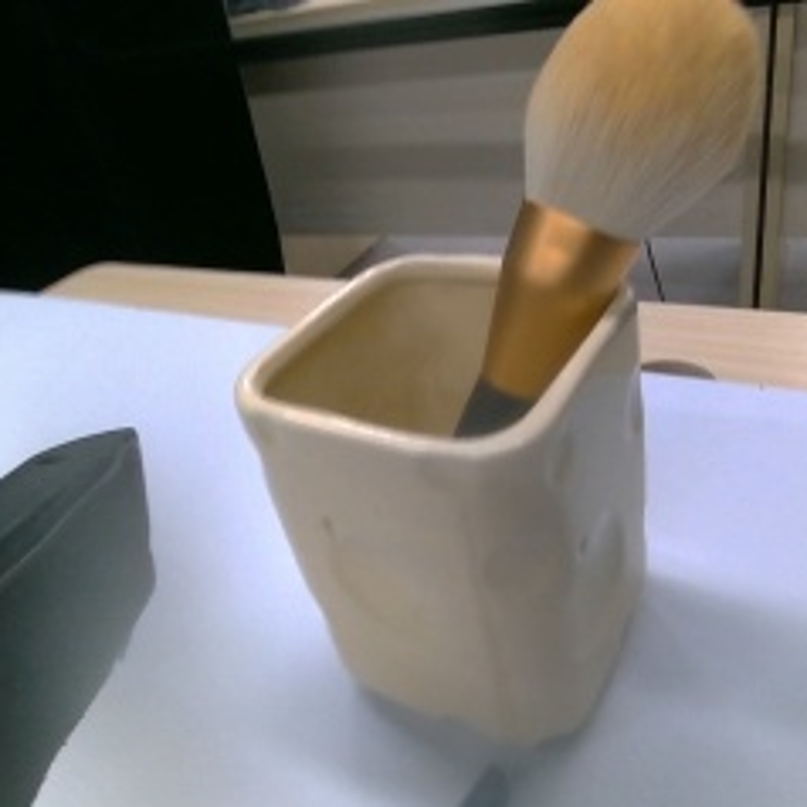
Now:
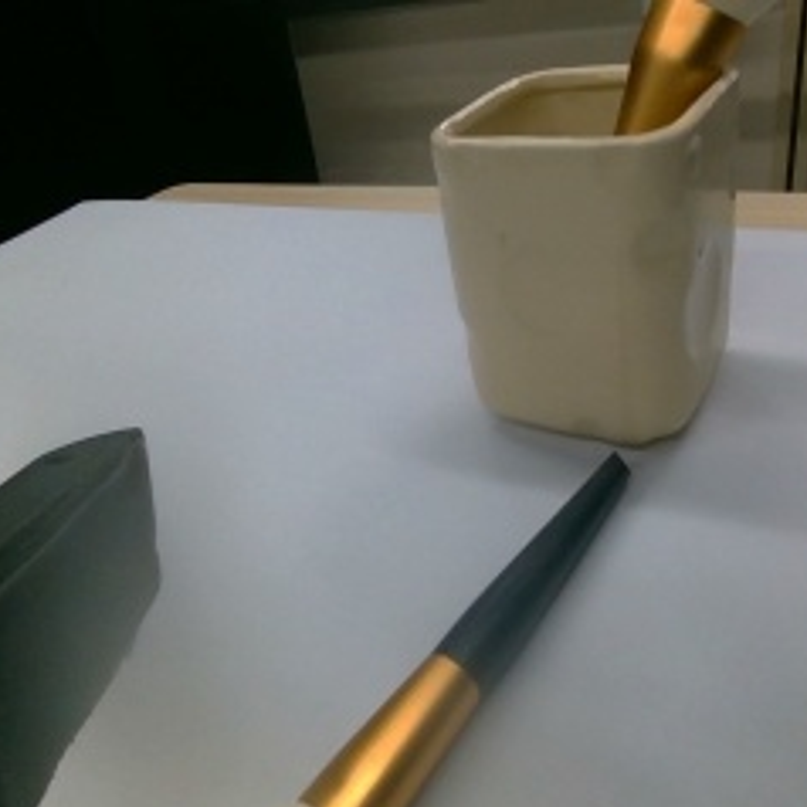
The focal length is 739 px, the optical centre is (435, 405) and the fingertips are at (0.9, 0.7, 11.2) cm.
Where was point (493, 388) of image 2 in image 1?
[355, 661]
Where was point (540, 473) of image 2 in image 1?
[412, 772]
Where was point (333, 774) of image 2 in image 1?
out of view
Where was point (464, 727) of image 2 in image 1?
out of view
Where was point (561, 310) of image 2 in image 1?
[410, 612]
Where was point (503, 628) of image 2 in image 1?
out of view
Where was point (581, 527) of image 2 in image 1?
out of view
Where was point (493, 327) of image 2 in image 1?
[342, 609]
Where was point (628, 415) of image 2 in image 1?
[508, 723]
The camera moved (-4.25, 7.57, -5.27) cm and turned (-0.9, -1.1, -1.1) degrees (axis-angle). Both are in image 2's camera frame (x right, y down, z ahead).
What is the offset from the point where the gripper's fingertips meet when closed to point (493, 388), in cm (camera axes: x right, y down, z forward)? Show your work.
In image 1: (355, 661)
Lens distortion: small
With the camera's turn undone = (355, 661) rotated by (0.9, 1.1, 1.1) degrees = (365, 646)
Disparity in y = 646 - 388 = 258 px
Pixels from centre = 646 - 405 = 241 px
Depth = (focal length · move down - pixels from centre · move ahead) / disparity = (739 · 7.57 - 241 · (-5.27)) / 258 = (5594.23 - (-1270.07)) / 258 = 6864.3 / 258 = 26.6 cm
Right of the camera = (x - centre x) · depth / focal length = (493 - 435) · 26.6 / 739 = 2.1 cm
Down from the camera = (y - centre y) · depth / focal length = (388 - 405) · 26.6 / 739 = -0.6 cm
Offset = (right, down, depth) - fingertips = (2.1, -0.6, 26.6) - (0.9, 0.7, 11.2) = (1.2, -1.3, 15.4) cm
Between the fingers? no
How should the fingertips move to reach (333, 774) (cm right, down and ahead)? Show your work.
In image 1: out of view, so can't triangulate
Depth ≈ 16.3 cm
Right of the camera = (x - centre x) · depth / focal length = (333 - 435) · 16.3 / 739 = -2.2 cm
Down from the camera = (y - centre y) · depth / focal length = (774 - 405) · 16.3 / 739 = 8.1 cm
Offset = (right, down, depth) - fingertips = (-2.2, 8.1, 16.3) - (0.9, 0.7, 11.2) = (-3.1, 7.4, 5.1) cm
Between the fingers? no
